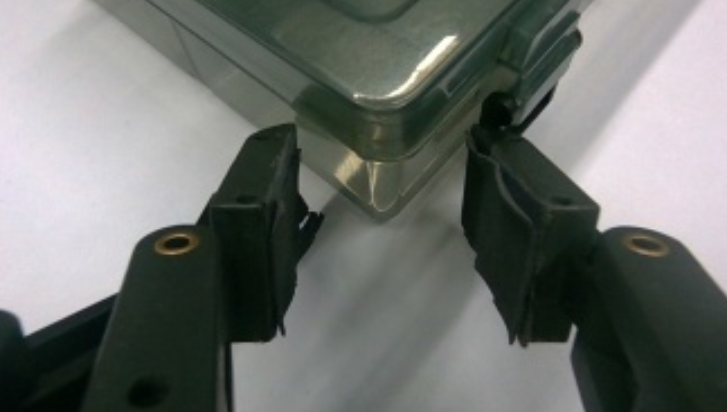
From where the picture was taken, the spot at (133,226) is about 115 mm away.
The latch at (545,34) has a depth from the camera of 84 mm.
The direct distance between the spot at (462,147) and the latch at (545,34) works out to 36 mm.
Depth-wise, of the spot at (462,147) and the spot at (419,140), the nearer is the spot at (419,140).
